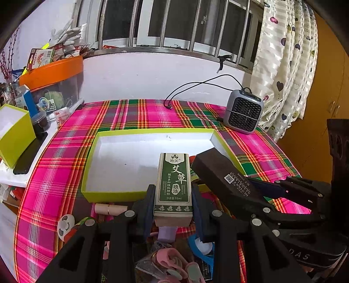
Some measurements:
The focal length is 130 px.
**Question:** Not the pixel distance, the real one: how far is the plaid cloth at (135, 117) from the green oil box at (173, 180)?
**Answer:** Best guess: 31.7 cm.

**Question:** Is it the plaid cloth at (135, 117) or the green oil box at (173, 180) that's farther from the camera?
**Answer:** Looks like the plaid cloth.

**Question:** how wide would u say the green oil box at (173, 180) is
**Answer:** Around 3.0 cm, I'd say.

